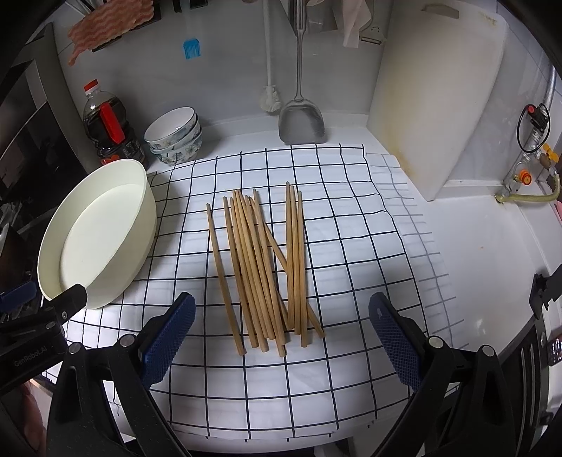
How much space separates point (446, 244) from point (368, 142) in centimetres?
28.7

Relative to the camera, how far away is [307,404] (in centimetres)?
18.0

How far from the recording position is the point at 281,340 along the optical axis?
0.727ft

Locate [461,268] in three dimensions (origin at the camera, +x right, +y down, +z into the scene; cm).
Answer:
(29.1, 4.7, 26.0)

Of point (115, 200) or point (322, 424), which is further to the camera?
point (115, 200)

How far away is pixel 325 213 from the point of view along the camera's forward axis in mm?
317

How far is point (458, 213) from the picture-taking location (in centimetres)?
31.9

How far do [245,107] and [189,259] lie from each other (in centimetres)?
34.6

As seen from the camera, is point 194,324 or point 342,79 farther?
point 342,79

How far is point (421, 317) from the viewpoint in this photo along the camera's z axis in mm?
226

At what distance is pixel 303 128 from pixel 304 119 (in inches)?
0.68

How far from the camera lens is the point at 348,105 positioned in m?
0.430

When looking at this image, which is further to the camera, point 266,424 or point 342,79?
point 342,79

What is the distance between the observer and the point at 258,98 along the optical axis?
0.395 m

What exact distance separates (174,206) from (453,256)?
0.480 meters

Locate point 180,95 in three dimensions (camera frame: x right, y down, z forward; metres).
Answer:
(-0.217, -0.308, 0.346)

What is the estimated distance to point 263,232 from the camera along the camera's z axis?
296 mm

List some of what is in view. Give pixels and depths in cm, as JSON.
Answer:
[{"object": "checked cloth", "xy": [351, 246], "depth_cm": 28.8}]
